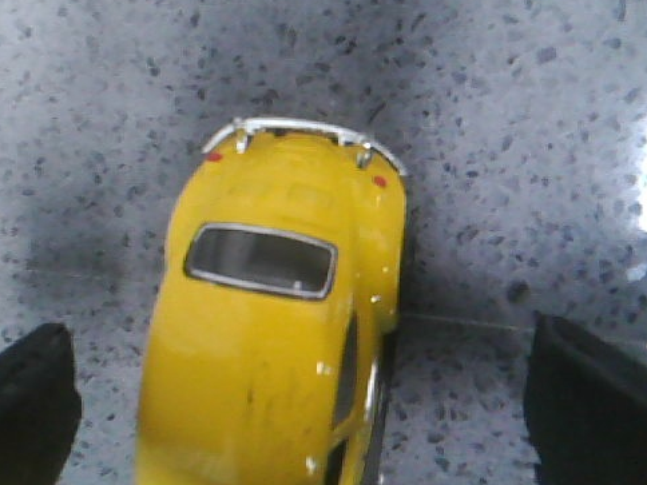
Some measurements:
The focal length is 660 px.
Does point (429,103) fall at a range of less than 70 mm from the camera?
no
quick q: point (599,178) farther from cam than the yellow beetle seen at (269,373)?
yes
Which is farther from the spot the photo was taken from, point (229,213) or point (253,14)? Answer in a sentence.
Point (253,14) is the more distant one.
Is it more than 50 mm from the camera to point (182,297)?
yes
